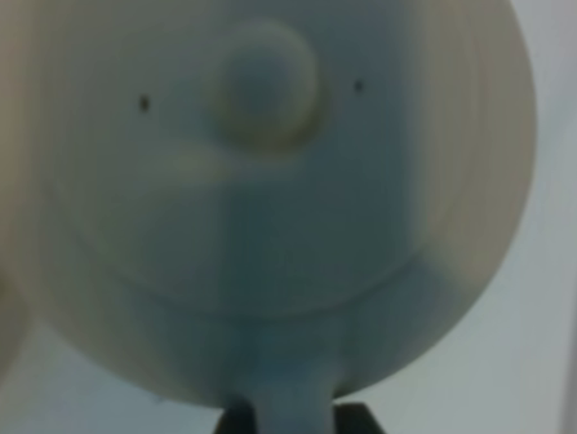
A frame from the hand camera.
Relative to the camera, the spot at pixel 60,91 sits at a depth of 5.4in.
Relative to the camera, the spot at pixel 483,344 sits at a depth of 13.1in.
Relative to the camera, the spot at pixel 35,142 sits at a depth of 5.4in.
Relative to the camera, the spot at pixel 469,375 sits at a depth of 13.2in.
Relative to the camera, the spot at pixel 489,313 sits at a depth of 12.8in.
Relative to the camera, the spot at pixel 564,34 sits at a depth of 11.2in.
